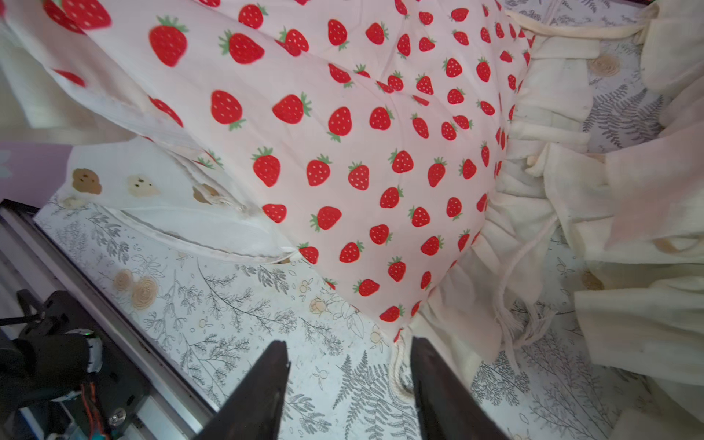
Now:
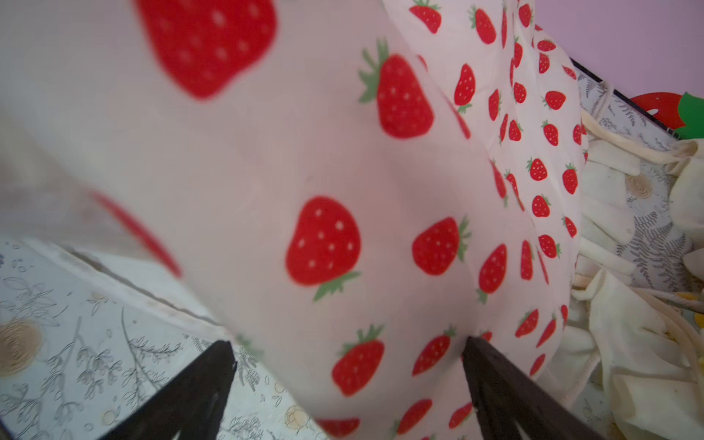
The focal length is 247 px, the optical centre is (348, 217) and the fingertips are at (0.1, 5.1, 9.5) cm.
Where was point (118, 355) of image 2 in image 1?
[200, 287]
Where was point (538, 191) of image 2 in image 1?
[453, 85]
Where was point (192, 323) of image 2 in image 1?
[239, 258]
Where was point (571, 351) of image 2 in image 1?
[532, 219]
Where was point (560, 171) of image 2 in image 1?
[474, 65]
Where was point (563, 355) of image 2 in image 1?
[528, 224]
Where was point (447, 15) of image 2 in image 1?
out of view
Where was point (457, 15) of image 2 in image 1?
out of view
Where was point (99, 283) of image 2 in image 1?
[180, 246]
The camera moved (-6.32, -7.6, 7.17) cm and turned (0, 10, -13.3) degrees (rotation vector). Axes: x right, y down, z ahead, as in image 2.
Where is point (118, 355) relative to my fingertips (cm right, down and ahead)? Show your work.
Same point in image 1: (200, 287)
Lens distortion: small
Without the rotation = (200, 287) rotated by (0, -10, 13.3) degrees = (119, 250)
Parallax in y = 250 − 355 = -105 px
Pixels from centre = 250 − 217 = 33 px
Depth = (focal length × move down − pixels from centre × move ahead) ÷ parallax = (247 × (-7.6) − 33 × 7.17) ÷ (-105) = (-1877.2 − 236.61) ÷ (-105) = -2113.81 ÷ (-105) = 20.1 cm
Right of the camera ≈ -18.7 cm
Down from the camera ≈ 10.4 cm
Offset = (right, down, depth) − fingertips = (-18.7, 10.4, 20.1) − (0.1, 5.1, 9.5) = (-18.8, 5.3, 10.6) cm
Is that point where the fingertips would close? no
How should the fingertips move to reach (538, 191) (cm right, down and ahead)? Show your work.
Same point in image 1: (453, 85)
Lens distortion: small
Without the rotation = (453, 85) rotated by (0, -10, 13.3) degrees = (431, 115)
Parallax in x = 431 − 538 = -107 px
Pixels from centre = 431 − 348 = 83 px
Depth = (focal length × move right − pixels from centre × move ahead) ÷ parallax = (247 × (-6.32) − 83 × 7.17) ÷ (-107) = (-1561.04 − 595.11) ÷ (-107) = -2156.15 ÷ (-107) = 20.2 cm
Right of the camera = (x − centre x) × depth ÷ focal length = (538 − 348) × 20.2 ÷ 247 = 15.5 cm
Down from the camera = (y − centre y) × depth ÷ focal length = (191 − 217) × 20.2 ÷ 247 = -2.1 cm
Offset = (right, down, depth) − fingertips = (15.5, -2.1, 20.2) − (0.1, 5.1, 9.5) = (15.4, -7.2, 10.7) cm
Is that point where the fingertips would close? no
